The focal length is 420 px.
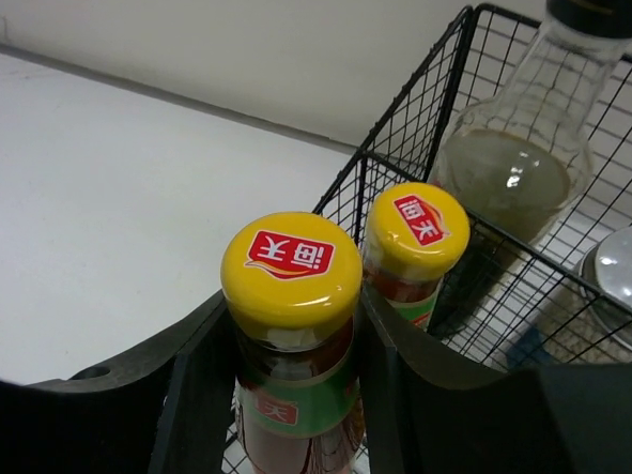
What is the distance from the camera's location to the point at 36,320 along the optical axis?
363 millimetres

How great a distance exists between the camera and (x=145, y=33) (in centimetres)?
50.0

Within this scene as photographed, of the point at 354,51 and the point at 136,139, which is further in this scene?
the point at 136,139

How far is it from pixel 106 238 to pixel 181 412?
0.381m

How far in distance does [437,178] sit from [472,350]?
0.173m

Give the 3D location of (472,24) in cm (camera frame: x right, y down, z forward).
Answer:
(7.7, -10.6, 20.8)

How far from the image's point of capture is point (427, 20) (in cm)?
36.0

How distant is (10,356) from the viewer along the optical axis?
34.4 centimetres

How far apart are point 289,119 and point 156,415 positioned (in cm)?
47.2

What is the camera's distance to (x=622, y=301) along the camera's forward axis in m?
0.159

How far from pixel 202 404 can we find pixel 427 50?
1.222 ft

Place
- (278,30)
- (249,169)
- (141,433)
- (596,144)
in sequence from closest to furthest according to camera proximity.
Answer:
(141,433), (596,144), (278,30), (249,169)

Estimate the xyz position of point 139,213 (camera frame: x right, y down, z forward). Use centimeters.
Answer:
(-18.1, -2.4, 43.1)

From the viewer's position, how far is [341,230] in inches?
4.03

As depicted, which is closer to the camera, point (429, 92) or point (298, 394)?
point (298, 394)

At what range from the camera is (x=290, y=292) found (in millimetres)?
91

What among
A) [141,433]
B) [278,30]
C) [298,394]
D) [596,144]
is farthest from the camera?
[278,30]

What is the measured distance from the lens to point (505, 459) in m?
0.039

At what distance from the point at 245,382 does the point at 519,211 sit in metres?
0.131

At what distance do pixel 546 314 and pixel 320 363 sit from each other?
13.9cm

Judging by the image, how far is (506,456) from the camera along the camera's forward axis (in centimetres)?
3.9

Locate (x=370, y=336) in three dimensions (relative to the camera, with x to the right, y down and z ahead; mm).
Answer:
(13, 24, 104)

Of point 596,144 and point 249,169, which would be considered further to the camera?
point 249,169
